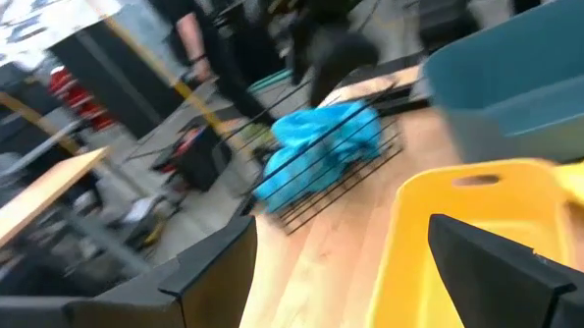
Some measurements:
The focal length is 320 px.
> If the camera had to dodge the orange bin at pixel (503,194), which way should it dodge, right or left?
left
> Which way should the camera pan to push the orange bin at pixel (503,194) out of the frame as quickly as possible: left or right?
left
